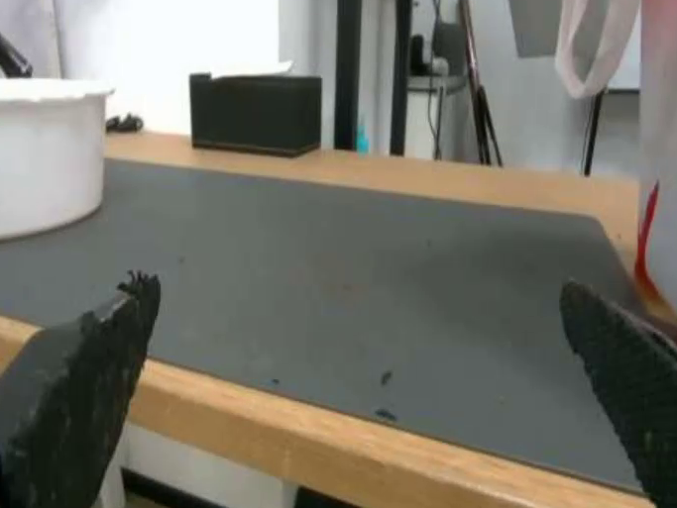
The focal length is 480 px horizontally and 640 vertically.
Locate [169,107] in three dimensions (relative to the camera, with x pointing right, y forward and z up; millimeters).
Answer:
(-358, 1024, 230)

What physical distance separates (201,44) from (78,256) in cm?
64.5

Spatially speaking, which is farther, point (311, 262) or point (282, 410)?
point (311, 262)

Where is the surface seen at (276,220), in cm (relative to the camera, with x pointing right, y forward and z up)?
(-6.5, 50.4, 2.5)

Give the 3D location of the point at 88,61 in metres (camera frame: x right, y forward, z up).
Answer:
(-0.554, 1.073, 0.319)

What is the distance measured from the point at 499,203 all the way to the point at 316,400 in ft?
1.429

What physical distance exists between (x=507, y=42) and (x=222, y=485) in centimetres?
259.7

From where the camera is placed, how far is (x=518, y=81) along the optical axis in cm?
301.4

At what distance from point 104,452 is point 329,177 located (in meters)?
0.614

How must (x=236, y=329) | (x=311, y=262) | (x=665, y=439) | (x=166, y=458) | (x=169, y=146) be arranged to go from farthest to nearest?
(x=166, y=458) > (x=169, y=146) > (x=311, y=262) > (x=236, y=329) > (x=665, y=439)

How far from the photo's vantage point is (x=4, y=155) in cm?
39.1

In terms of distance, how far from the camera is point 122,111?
106.8 centimetres

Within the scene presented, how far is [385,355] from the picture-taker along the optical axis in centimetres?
28.7

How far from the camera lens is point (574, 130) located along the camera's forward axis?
295.1 centimetres

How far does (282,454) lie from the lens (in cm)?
23.5

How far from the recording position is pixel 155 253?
42.0 centimetres

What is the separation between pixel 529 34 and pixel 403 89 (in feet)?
2.378

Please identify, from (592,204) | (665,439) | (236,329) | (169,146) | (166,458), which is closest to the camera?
(665,439)

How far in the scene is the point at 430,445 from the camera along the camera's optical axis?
222 millimetres

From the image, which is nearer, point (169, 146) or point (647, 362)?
point (647, 362)

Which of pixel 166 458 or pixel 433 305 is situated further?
pixel 166 458

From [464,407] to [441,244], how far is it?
22.5 cm

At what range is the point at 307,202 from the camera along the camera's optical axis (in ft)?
1.854
